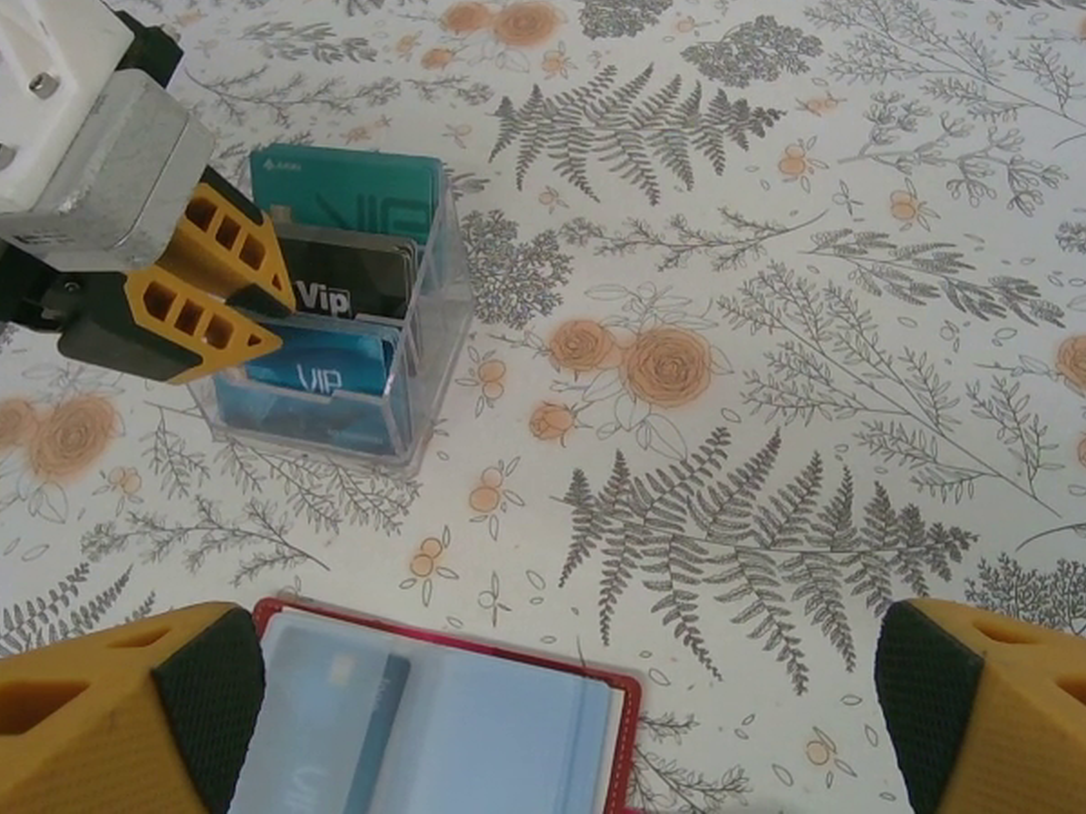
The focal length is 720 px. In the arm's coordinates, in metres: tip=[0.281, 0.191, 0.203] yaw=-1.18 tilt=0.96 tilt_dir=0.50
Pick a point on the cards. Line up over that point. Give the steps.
Cards: pixel (332, 289)
Going straight down, the gripper lands at: (652, 712)
Error right in the image: about -0.123 m
Error up in the image: about 0.163 m
Image right, in the arm's axes = (cos(yaw), sin(yaw)) = (cos(-1.18), sin(-1.18)) = (0.381, -0.925)
Image up, in the arm's axes = (-sin(yaw), cos(yaw)) = (0.925, 0.381)
Move = error right * image right + error up * image up = -0.123 * (0.381, -0.925) + 0.163 * (0.925, 0.381) = (0.104, 0.176) m
Goal = tip + move = (0.281, 0.191) + (0.104, 0.176) = (0.385, 0.367) m
Length of the move = sqrt(0.104^2 + 0.176^2) = 0.204 m
Lined up before the move (within 0.02 m)? 0.204 >= 0.02, so no
